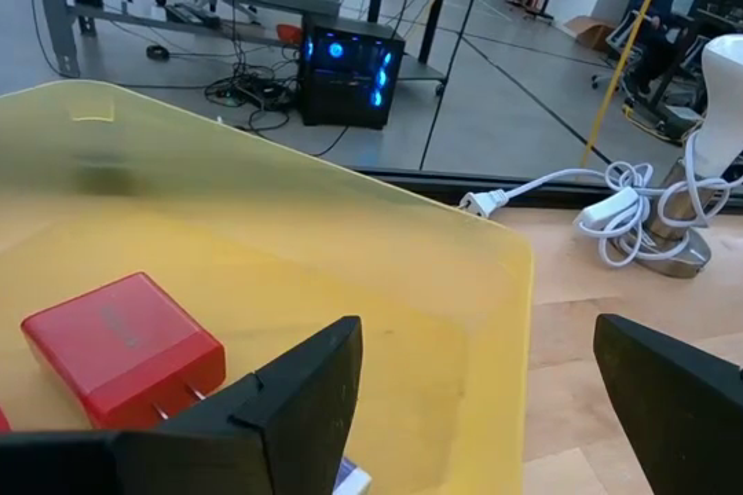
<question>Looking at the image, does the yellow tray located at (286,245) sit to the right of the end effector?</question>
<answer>No</answer>
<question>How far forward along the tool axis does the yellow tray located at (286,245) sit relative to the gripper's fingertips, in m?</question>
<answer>0.153 metres</answer>
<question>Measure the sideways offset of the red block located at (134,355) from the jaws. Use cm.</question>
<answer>11.9 centimetres to the left</answer>
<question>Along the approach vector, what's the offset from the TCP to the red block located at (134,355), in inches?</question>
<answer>1.6 inches</answer>
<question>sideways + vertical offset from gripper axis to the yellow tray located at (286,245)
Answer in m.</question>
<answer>0.099 metres to the left / 0.031 metres down</answer>
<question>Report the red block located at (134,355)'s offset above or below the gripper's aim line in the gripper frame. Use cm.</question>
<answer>3.4 centimetres down</answer>
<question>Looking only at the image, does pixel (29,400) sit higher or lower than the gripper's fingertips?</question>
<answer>Lower</answer>
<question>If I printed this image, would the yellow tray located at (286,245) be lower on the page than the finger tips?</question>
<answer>No</answer>
